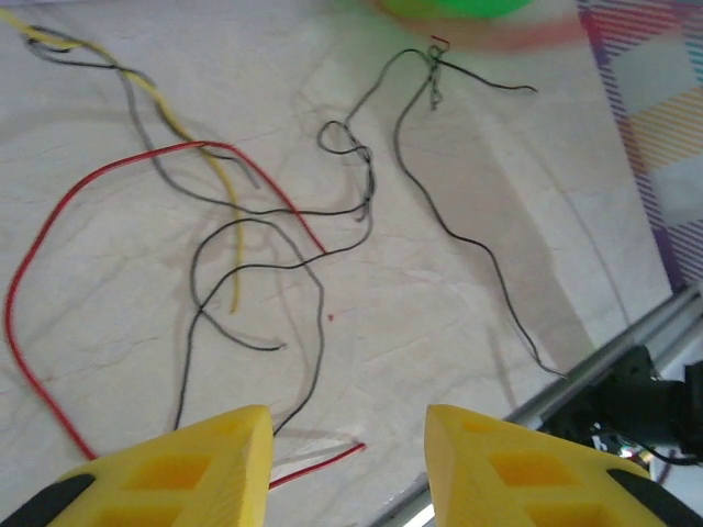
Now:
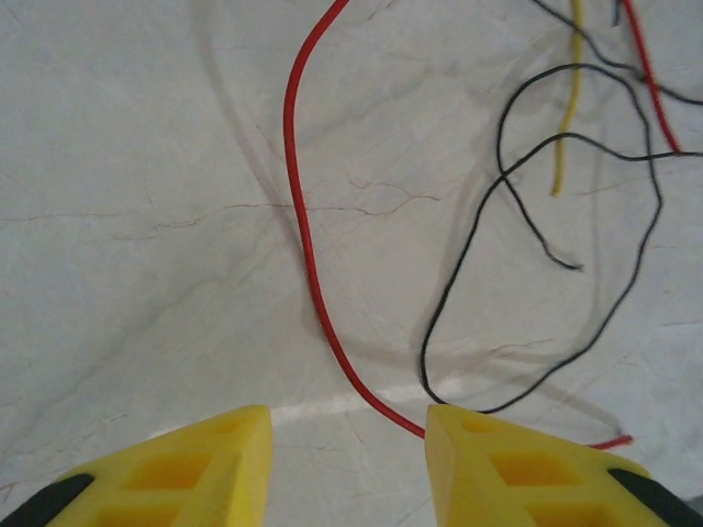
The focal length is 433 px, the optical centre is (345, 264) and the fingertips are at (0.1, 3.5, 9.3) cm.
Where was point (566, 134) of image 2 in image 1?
[239, 268]
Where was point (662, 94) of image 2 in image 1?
[310, 216]
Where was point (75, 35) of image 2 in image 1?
out of view
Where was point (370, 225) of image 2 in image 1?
[107, 373]
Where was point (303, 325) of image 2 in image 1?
[70, 460]
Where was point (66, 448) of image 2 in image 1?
out of view
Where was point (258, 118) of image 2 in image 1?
out of view
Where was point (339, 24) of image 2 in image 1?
[45, 252]
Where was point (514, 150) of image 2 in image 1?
[208, 287]
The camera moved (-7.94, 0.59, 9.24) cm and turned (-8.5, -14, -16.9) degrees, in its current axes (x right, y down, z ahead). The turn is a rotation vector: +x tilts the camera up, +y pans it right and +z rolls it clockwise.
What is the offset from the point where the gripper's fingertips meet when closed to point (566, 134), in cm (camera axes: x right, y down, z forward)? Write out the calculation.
Match in image 1: (239, 268)
Lens distortion: small
Corrected for the turn = (239, 268) rotated by (8.5, 14, 16.9) degrees = (358, 189)
Shift in x = 358 - 566 = -208 px
Pixels from centre = 358 - 345 = 13 px
Depth = (focal length * move right - pixels from centre * move ahead) / shift = (433 * (-7.94) - 13 * 9.24) / (-208) = (-3438.02 - 120.12) / (-208) = -3558.14 / (-208) = 17.1 cm
Right of the camera = (x - centre x) * depth / focal length = (566 - 345) * 17.1 / 433 = 8.7 cm
Down from the camera = (y - centre y) * depth / focal length = (134 - 264) * 17.1 / 433 = -5.1 cm
From the fingertips = (right, down, depth) - fingertips = (8.7, -5.1, 17.1) - (0.1, 3.5, 9.3) = (8.6, -8.6, 7.8) cm
Between the fingers? no
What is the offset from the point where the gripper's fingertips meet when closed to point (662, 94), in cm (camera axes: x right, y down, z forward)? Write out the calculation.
Match in image 1: (310, 216)
Lens distortion: small
Corrected for the turn = (310, 216) rotated by (8.5, 14, 16.9) degrees = (442, 156)
Shift in x = 442 - 662 = -220 px
Pixels from centre = 442 - 345 = 97 px
Depth = (focal length * move right - pixels from centre * move ahead) / shift = (433 * (-7.94) - 97 * 9.24) / (-220) = (-3438.02 - 896.28) / (-220) = -4334.3 / (-220) = 19.7 cm
Right of the camera ≈ 14.7 cm
Down from the camera ≈ -7.9 cm
From the fingertips = (right, down, depth) - fingertips = (14.7, -7.9, 19.7) - (0.1, 3.5, 9.3) = (14.6, -11.4, 10.4) cm
Between the fingers? no
